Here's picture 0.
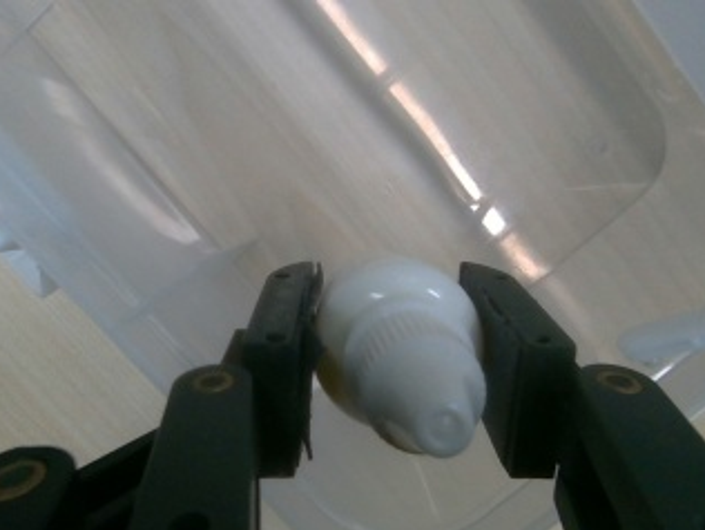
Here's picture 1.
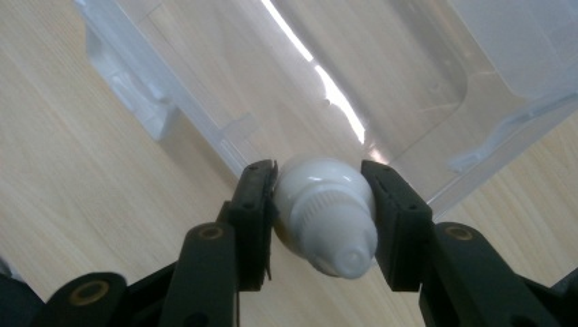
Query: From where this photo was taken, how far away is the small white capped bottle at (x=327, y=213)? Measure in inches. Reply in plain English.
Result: Looks like 2.9 inches.
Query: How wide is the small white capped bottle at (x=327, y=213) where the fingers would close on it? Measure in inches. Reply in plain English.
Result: Around 1.1 inches across.
